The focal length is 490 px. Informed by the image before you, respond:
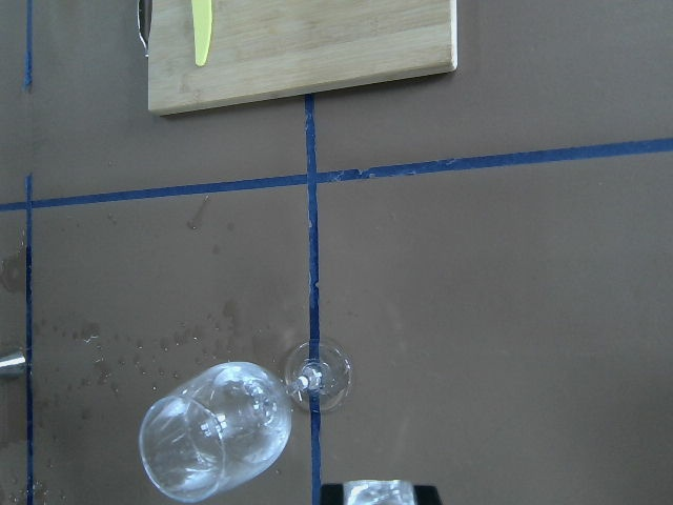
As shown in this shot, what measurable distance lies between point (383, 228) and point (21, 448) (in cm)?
55.1

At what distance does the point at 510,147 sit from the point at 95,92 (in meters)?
0.482

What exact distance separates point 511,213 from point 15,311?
0.615 meters

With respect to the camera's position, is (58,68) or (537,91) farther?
(58,68)

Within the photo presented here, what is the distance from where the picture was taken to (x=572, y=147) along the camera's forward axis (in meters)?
0.389

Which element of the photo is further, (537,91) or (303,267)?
(303,267)

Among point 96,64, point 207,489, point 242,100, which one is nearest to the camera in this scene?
point 207,489

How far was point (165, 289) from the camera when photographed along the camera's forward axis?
0.538 meters

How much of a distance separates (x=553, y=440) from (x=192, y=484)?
0.917 ft

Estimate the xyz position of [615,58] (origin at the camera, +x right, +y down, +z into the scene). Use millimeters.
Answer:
(217, -151, 379)

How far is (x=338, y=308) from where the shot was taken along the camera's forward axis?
46.1 cm

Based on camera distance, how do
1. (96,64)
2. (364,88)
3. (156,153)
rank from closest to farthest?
(364,88) → (156,153) → (96,64)

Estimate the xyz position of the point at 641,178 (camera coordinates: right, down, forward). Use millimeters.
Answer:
(232, -55, 371)

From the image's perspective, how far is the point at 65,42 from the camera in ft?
1.985

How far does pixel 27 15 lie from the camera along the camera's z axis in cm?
63.4

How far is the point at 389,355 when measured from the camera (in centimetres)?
44.1

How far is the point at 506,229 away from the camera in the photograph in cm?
40.6

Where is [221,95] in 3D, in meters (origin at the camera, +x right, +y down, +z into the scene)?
(-0.119, -0.159, 0.495)

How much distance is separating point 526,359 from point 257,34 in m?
0.392

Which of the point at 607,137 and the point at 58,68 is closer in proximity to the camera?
the point at 607,137

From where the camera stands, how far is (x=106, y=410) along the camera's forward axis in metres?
0.566

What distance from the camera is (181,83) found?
0.514 meters

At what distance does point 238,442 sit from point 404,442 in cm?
19.5
